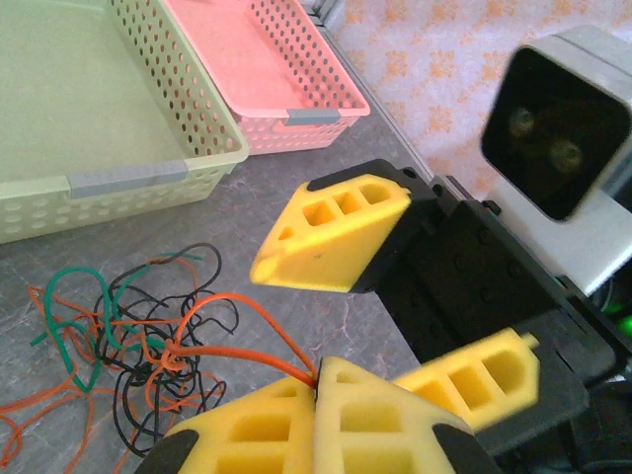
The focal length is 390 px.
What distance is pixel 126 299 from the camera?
0.30m

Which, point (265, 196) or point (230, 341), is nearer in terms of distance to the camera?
point (230, 341)

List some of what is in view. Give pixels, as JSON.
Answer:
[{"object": "orange-red cable", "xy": [265, 316]}]

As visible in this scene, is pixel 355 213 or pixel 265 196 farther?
pixel 265 196

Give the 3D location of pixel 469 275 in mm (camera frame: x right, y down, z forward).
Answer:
(60, 14, 148)

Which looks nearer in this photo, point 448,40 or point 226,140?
point 226,140

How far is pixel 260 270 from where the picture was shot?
0.13 m

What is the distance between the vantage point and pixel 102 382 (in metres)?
0.26

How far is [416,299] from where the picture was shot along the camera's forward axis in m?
0.17

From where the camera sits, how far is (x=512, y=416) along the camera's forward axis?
0.325 feet

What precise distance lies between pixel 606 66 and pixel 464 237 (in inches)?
2.68

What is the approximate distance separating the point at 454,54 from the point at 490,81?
0.261ft

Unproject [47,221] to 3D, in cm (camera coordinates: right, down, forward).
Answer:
(-18.6, -1.1, 27.1)

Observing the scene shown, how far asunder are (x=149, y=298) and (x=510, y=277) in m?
0.27

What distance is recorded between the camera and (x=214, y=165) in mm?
304

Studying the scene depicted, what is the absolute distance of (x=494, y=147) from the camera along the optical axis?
0.14 meters

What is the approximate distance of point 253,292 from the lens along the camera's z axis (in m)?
0.36

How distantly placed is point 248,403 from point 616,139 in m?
0.11
